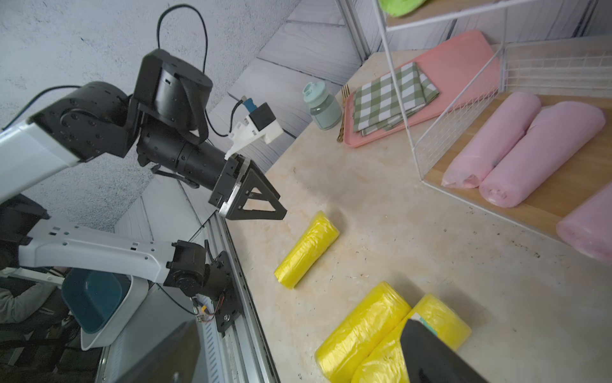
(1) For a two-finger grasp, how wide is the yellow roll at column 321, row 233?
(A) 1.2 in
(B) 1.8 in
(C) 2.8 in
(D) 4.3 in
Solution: (B) 1.8 in
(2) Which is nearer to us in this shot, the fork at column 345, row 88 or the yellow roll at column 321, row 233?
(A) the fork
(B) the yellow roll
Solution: (B) the yellow roll
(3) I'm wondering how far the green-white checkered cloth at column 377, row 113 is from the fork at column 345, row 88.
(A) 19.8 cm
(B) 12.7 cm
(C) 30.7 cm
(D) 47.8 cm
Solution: (A) 19.8 cm
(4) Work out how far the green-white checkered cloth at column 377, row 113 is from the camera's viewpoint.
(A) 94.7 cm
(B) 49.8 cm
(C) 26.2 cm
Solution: (B) 49.8 cm
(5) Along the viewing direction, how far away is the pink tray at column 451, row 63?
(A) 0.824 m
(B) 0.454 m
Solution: (B) 0.454 m
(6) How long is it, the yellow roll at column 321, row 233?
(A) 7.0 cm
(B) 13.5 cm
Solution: (B) 13.5 cm
